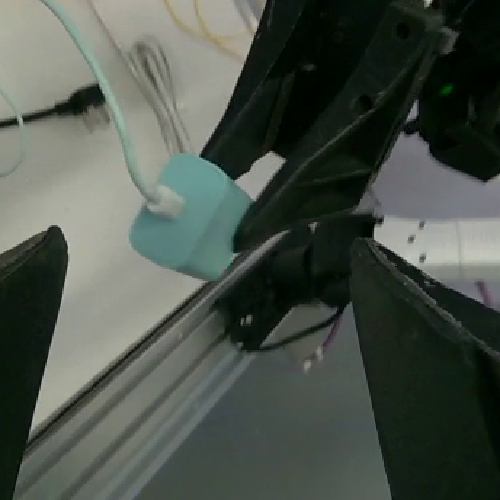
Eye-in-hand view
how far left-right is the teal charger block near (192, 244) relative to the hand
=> Left by 0.8 cm.
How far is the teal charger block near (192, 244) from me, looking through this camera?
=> Around 20.5 cm.
